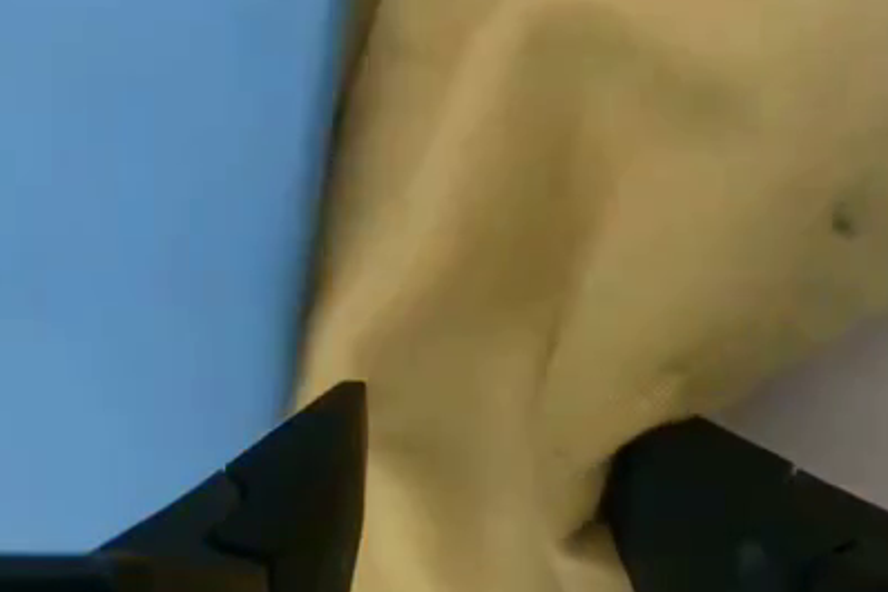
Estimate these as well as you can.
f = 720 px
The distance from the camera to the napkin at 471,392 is 5.0 inches.
